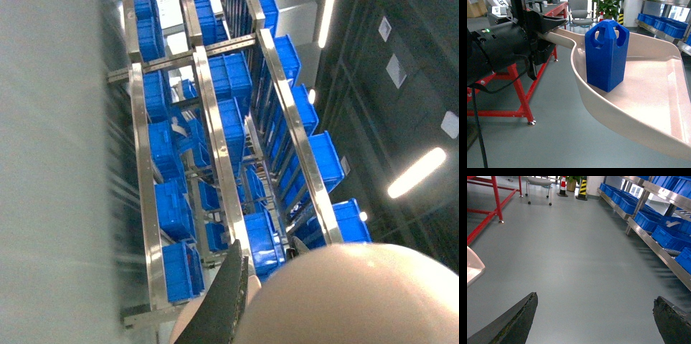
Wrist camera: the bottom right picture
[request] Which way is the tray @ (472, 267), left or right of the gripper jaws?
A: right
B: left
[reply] B
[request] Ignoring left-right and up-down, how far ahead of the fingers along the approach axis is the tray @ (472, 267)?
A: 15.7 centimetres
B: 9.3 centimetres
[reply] B
